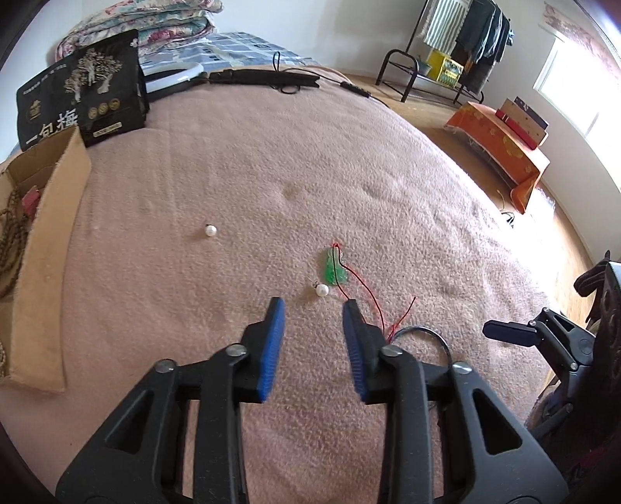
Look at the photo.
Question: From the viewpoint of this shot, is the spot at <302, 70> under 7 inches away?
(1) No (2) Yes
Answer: (1) No

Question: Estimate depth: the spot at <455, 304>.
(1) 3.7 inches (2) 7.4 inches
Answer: (2) 7.4 inches

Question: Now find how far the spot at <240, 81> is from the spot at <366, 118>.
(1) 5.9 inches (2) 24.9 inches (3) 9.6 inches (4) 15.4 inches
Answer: (3) 9.6 inches

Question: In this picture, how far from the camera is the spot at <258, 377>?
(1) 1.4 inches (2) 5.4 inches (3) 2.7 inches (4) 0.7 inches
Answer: (3) 2.7 inches

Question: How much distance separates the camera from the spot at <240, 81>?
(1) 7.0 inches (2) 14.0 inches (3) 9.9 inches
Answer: (2) 14.0 inches

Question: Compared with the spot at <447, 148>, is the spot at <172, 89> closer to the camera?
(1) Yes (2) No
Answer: (1) Yes

